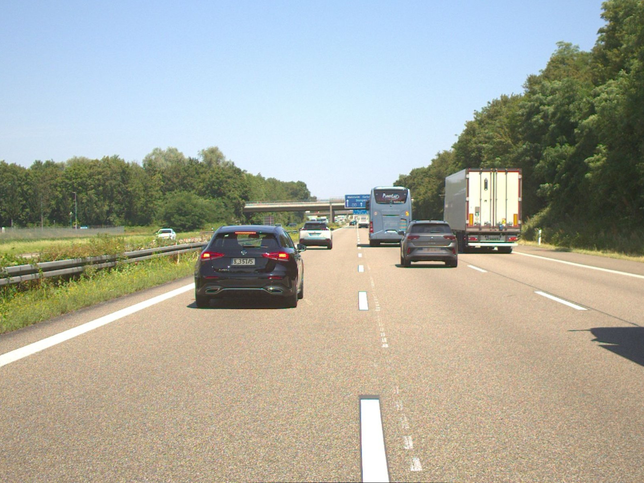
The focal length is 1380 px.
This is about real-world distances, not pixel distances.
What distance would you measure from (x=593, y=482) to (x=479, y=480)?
0.67 meters

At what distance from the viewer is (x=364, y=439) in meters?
9.58

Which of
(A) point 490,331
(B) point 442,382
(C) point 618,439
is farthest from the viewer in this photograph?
(A) point 490,331

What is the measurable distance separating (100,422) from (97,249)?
21.8m

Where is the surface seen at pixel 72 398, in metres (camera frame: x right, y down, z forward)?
(-2.12, 1.32, 11.76)

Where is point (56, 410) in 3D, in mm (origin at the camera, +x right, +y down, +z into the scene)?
(-2120, 1340, 11063)

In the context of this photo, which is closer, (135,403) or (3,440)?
(3,440)

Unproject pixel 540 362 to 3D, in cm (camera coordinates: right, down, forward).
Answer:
(235, 129, 1477)

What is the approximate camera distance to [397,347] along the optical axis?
54.2 feet

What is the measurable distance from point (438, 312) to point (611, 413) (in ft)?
38.2

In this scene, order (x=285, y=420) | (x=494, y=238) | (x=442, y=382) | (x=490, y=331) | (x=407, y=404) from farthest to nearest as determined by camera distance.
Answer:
(x=494, y=238), (x=490, y=331), (x=442, y=382), (x=407, y=404), (x=285, y=420)

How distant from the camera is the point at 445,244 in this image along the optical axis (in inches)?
1704

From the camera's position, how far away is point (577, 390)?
12341 mm

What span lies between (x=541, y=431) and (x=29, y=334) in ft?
32.8

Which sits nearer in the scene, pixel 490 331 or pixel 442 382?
pixel 442 382

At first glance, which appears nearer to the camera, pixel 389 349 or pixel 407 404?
pixel 407 404

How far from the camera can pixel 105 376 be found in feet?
43.9

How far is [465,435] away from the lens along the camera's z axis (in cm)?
983

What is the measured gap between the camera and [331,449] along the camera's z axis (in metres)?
9.12

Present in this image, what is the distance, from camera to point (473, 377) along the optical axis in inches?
528

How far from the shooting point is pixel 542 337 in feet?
58.4

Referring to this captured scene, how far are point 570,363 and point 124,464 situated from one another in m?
7.24

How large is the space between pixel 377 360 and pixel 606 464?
657cm
